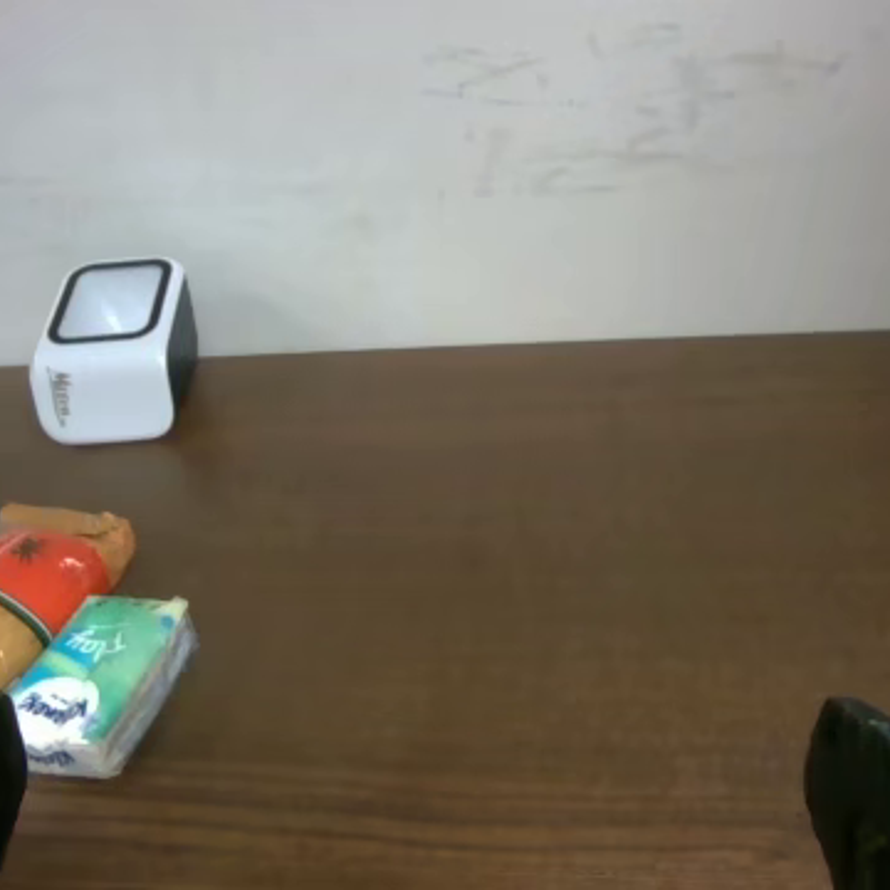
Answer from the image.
How far to the side of the end effector does the teal packet lie? In m, please. Format: JSON Count left as positive. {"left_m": 0.121}
What distance along the pointing axis separates the jaws from the teal packet? In m, please. Format: JSON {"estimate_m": 0.161}
